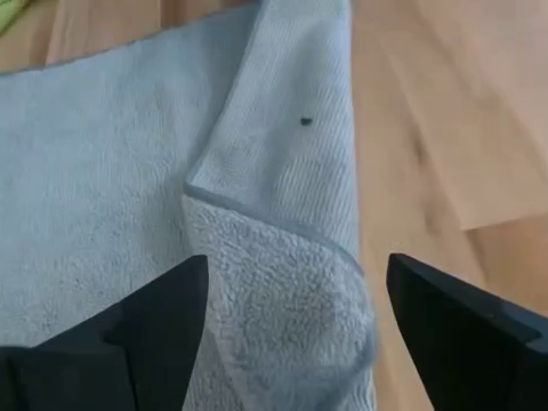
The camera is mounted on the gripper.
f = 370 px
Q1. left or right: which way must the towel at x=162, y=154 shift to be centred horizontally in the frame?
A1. right

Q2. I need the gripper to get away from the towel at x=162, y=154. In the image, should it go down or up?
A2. down

